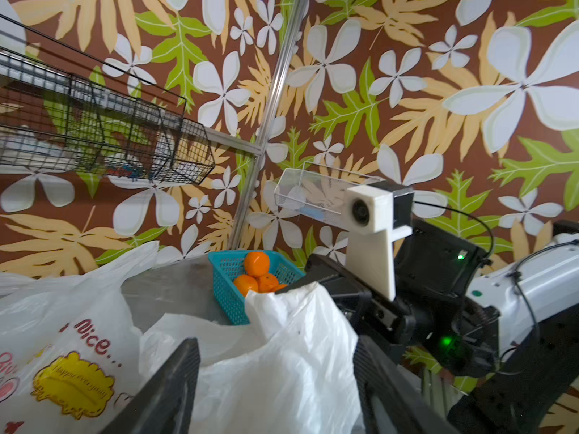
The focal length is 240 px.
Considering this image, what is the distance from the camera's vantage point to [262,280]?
0.711 meters

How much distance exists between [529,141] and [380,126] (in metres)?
0.322

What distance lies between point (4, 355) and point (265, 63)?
2.861 feet

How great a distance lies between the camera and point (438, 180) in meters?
0.659

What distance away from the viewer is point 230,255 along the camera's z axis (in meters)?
0.680

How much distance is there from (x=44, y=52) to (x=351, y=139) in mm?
707

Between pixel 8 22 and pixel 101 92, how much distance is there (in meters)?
0.126

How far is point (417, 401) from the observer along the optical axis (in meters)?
0.066

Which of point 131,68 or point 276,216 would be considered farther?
point 276,216

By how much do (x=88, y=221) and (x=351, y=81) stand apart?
79.2 cm

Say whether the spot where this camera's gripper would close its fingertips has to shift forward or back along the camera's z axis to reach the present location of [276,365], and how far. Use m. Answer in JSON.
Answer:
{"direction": "forward", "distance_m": 0.038}

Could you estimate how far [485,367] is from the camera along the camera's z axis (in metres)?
0.251

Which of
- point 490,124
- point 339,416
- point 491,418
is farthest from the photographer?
point 490,124

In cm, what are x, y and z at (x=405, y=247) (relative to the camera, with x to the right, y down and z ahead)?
(11.7, 2.9, 25.6)

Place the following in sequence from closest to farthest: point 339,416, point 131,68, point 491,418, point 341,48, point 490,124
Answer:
point 339,416 < point 491,418 < point 131,68 < point 490,124 < point 341,48

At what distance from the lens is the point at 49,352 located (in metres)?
0.336

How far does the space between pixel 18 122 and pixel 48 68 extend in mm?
99

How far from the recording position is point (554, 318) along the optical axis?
35.5cm

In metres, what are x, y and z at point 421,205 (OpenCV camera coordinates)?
(0.354, -0.029, 0.681)

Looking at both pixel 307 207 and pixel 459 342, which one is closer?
pixel 459 342

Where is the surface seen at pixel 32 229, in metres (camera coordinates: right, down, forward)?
(-0.492, 0.022, 0.435)

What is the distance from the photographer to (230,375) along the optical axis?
0.132 meters

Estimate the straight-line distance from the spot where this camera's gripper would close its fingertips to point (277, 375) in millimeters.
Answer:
45

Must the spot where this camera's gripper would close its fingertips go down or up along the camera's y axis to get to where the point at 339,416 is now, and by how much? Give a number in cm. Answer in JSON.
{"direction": "down", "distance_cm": 4.6}

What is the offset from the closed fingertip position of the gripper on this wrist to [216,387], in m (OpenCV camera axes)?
(-0.034, 0.036, 0.034)

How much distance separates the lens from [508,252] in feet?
1.969

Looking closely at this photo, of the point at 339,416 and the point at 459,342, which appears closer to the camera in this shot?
the point at 339,416
